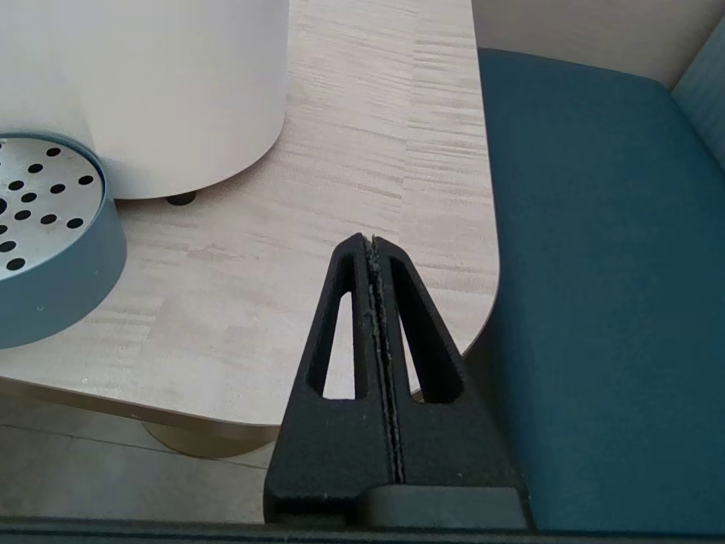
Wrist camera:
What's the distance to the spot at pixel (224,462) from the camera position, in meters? 0.951
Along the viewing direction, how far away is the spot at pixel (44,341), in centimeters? 23.5
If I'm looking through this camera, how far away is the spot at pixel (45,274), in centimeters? 21.0
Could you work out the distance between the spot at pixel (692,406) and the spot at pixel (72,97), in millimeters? 629
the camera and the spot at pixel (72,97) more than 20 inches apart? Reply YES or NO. NO.
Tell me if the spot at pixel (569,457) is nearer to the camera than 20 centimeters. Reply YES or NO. NO.
